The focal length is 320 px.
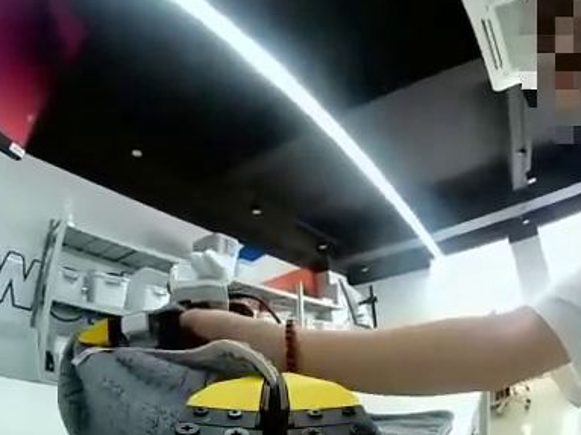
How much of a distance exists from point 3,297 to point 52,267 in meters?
0.756

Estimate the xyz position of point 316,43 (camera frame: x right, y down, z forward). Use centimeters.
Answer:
(22.7, -141.2, 232.5)

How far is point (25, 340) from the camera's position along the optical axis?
138.8 centimetres

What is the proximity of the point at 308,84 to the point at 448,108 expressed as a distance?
1.448 meters

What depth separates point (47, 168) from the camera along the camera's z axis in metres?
2.435

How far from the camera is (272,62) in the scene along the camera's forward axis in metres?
1.822

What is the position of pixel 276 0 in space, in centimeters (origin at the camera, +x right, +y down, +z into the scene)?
(-7.3, -162.1, 200.0)

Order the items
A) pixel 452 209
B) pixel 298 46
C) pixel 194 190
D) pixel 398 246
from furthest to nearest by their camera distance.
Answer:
pixel 398 246, pixel 452 209, pixel 194 190, pixel 298 46

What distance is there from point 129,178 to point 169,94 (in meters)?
1.136

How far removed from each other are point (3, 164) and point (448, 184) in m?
5.184

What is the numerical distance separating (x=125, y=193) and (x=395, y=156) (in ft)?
10.181

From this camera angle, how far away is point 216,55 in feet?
7.402

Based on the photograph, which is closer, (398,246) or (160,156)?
(160,156)

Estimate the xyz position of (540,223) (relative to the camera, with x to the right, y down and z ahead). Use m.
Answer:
(4.650, 0.046, 4.608)

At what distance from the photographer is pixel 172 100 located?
254.9 centimetres

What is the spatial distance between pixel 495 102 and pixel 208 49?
279.0 centimetres

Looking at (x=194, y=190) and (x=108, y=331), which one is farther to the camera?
(x=194, y=190)

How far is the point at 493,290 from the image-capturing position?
477.6 centimetres

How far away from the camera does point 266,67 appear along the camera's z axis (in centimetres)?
184.9

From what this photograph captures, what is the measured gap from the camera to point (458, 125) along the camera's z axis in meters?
3.042

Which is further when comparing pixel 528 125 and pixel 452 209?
pixel 452 209

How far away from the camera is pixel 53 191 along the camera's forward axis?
244.5cm

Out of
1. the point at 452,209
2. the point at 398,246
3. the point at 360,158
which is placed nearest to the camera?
the point at 360,158
